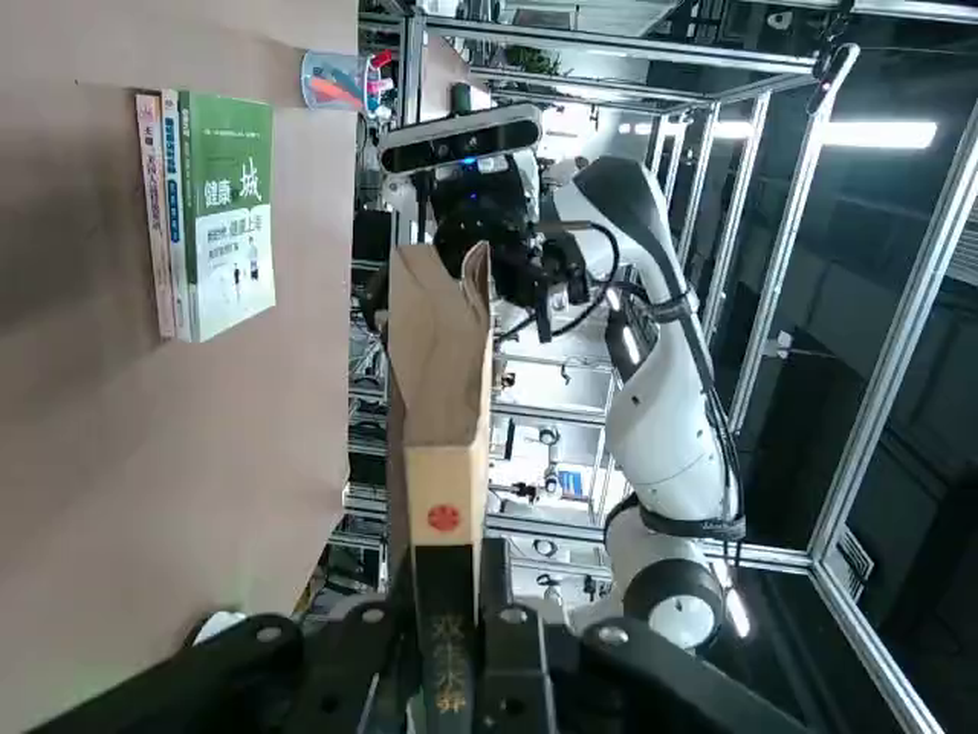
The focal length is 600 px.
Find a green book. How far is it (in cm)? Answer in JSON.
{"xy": [225, 133], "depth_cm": 59.0}
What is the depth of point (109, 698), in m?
0.087
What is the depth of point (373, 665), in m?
0.092
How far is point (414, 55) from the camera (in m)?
1.715
